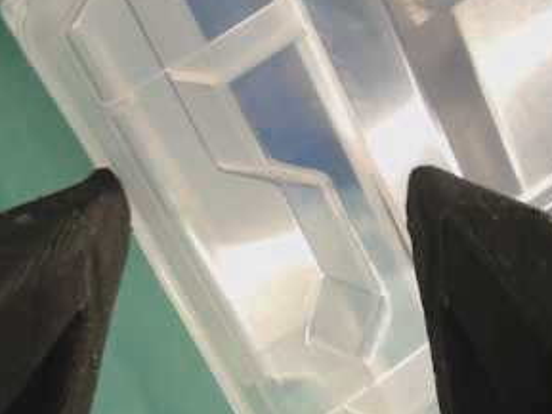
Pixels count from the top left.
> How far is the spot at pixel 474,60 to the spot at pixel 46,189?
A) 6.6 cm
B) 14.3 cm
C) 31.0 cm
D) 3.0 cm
B)
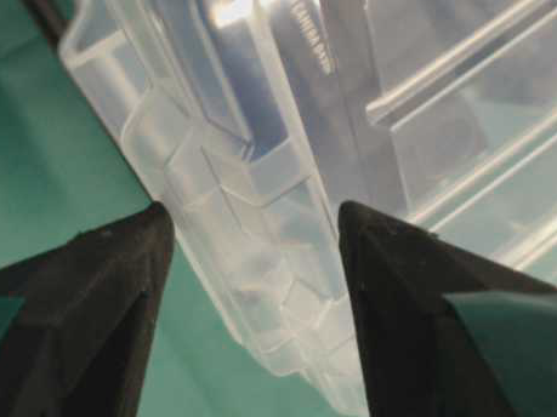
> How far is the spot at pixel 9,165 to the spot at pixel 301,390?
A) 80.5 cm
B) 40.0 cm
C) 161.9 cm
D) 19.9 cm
D)
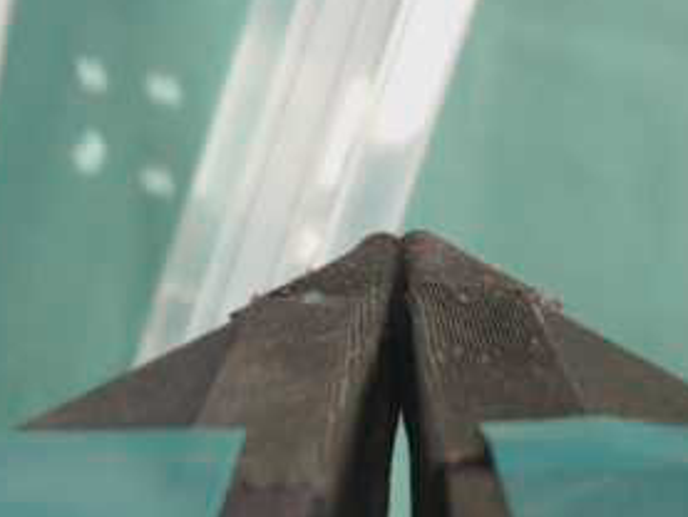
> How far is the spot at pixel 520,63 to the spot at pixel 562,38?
1.9 cm.
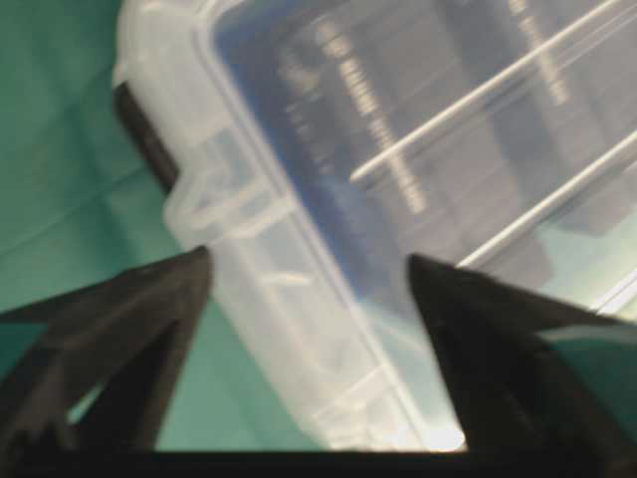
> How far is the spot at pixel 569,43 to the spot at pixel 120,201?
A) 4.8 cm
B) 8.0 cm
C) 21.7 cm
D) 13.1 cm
C)
